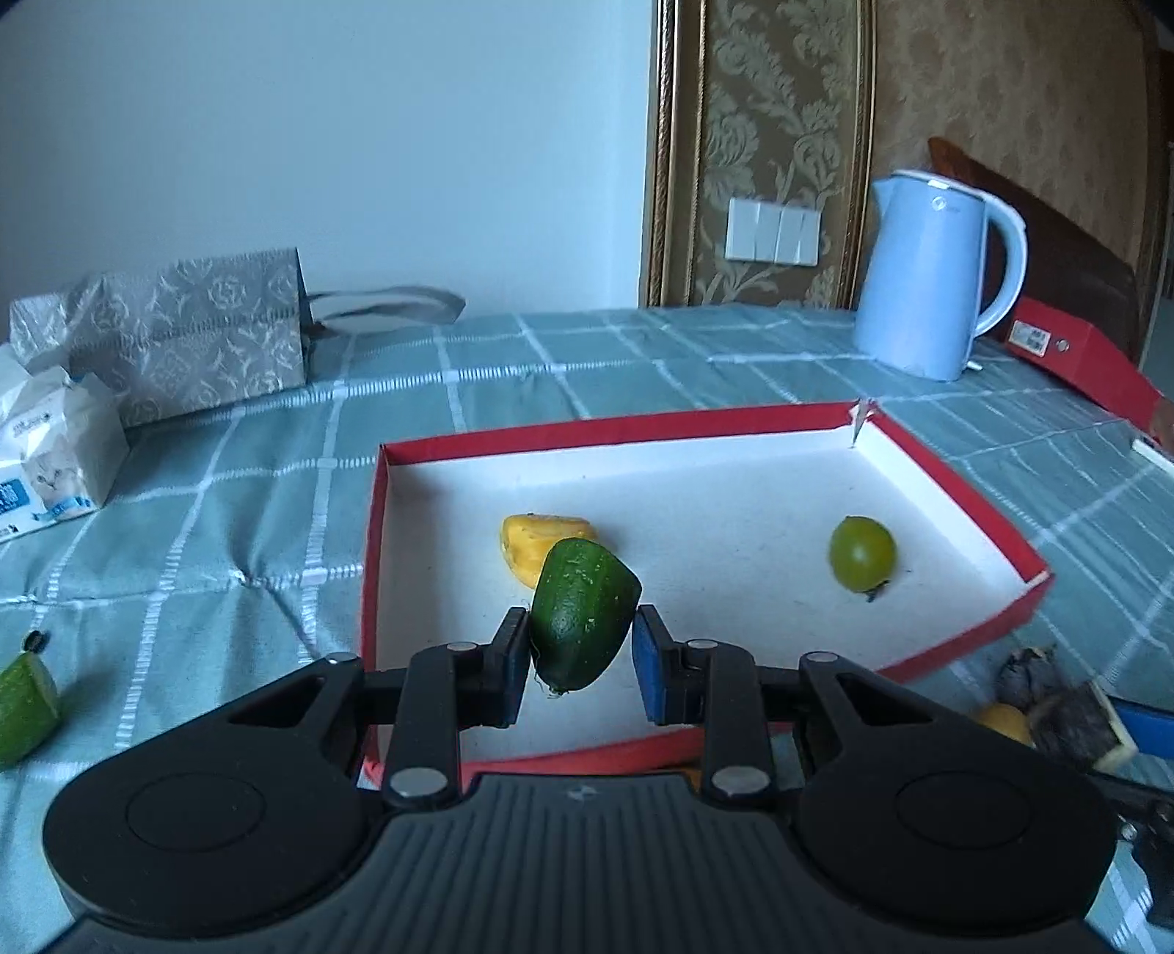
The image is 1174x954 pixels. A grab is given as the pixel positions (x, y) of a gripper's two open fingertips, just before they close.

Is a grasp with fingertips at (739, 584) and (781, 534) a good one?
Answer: No

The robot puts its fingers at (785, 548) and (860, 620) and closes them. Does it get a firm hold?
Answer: No

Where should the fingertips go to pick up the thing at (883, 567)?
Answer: [[819, 537], [889, 607]]

